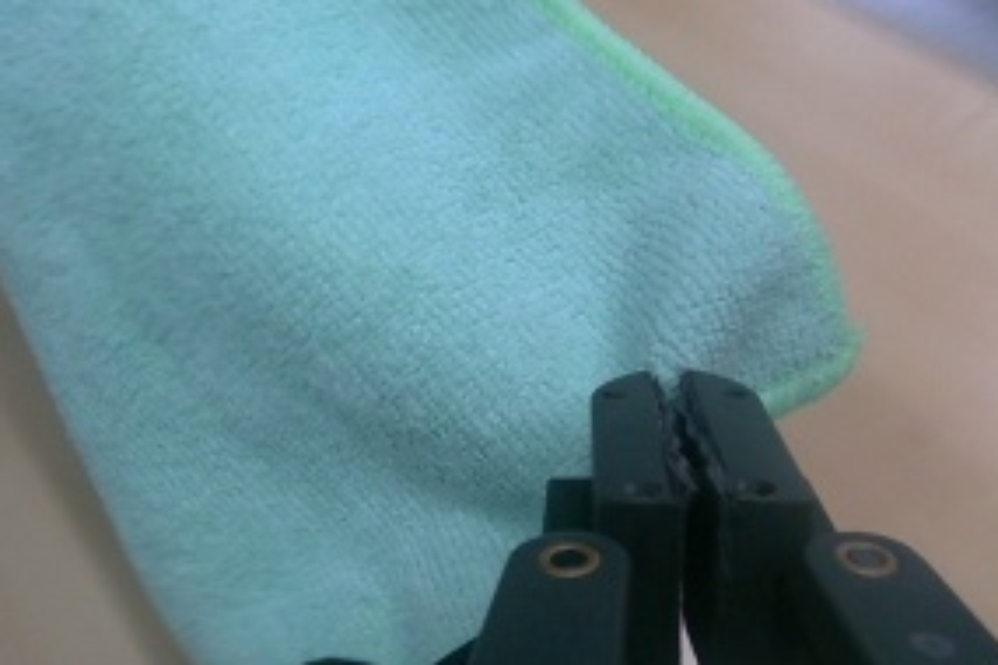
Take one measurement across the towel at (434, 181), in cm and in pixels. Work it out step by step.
Physical size ≈ 15.6 cm
Opposite edges: (43, 368), (663, 73)
Size in pixels = √((663 − 43)² + (368 − 73)²) = 687 px
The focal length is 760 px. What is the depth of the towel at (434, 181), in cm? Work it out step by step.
Distance = focal length × physical size / size in pixels = 760 × 15.6 / 687 = 17.3 cm
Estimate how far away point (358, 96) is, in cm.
16.9
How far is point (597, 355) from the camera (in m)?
0.143
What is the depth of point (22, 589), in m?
0.224
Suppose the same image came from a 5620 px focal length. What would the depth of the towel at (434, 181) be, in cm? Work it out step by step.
Distance = focal length × physical size / size in pixels = 5620 × 15.6 / 687 = 127.6 cm
